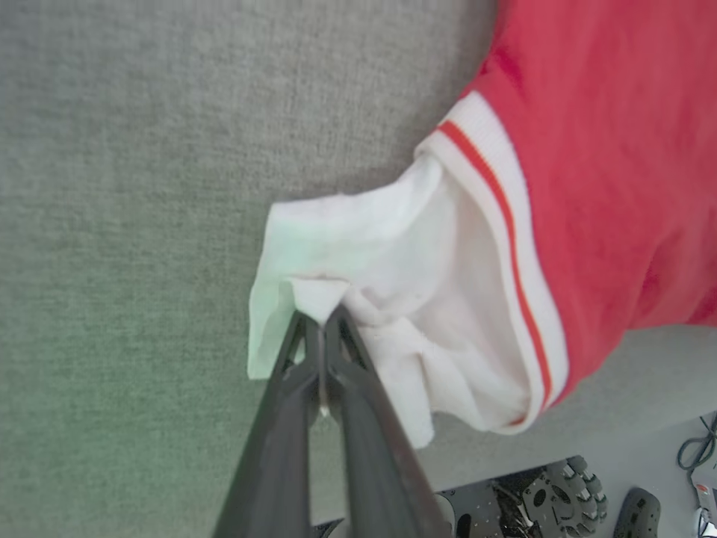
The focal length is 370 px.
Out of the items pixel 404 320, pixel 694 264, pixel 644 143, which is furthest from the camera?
pixel 694 264

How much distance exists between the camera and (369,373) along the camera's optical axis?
77mm

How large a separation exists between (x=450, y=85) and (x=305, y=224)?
2.14 inches

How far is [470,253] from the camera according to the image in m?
0.106

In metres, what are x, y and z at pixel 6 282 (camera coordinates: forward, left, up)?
(0.070, 0.075, -0.003)

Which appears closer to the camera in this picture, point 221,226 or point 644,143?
point 221,226

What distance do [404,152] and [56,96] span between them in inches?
3.12

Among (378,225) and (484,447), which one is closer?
(378,225)

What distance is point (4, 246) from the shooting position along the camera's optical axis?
68 mm

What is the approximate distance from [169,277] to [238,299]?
1.7 cm

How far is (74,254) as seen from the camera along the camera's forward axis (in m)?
0.074

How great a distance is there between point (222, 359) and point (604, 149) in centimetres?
13.4

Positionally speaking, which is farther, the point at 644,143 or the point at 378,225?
the point at 644,143

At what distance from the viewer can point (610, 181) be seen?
0.122 metres

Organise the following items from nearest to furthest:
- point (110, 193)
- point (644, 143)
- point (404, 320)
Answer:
point (110, 193) → point (404, 320) → point (644, 143)

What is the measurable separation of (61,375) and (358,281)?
0.250 feet

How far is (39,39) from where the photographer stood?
62mm

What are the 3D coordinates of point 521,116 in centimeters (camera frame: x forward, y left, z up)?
(9.6, -4.2, 3.9)

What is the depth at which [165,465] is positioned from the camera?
98 mm

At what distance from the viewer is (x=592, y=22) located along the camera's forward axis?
10.4cm

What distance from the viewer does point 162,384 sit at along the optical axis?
0.091 meters

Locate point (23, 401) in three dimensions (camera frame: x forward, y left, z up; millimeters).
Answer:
(79, 79, -32)

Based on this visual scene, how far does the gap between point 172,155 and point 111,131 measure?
13 mm
